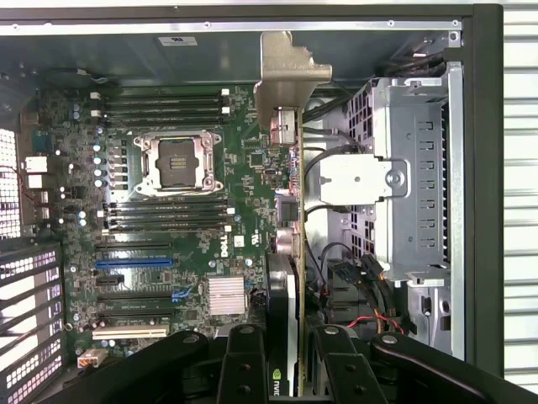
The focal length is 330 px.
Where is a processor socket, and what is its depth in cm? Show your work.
Pixel: (178, 159)
Opposite edges: (142, 164), (214, 163)
Size in the image = √((214 − 142)² + (164 − 163)²) = 72 px
Actual size ≈ 8.3 cm
Distance from the camera = focal length × actual size ÷ size in the image = 330 × 8.3 ÷ 72 = 38.0 cm
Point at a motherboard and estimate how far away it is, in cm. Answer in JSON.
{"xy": [171, 176], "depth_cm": 38.8}
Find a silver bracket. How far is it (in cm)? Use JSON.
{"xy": [292, 75], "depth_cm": 11.9}
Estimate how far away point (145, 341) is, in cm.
39.6
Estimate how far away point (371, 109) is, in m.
0.32
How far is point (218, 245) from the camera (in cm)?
39.5
